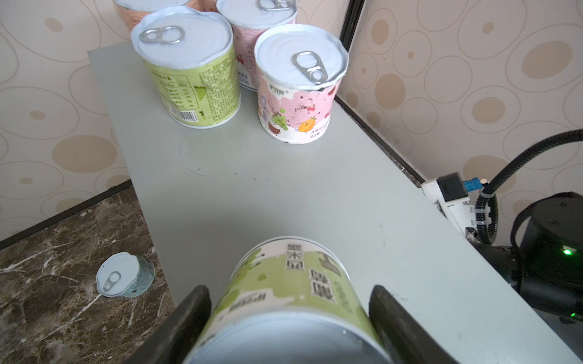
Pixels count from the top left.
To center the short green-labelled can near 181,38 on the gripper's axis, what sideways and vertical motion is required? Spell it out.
Eighty-one millimetres to the left; one hundred ten millimetres up.

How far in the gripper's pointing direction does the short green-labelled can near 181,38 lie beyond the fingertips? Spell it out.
One hundred twenty-eight millimetres.

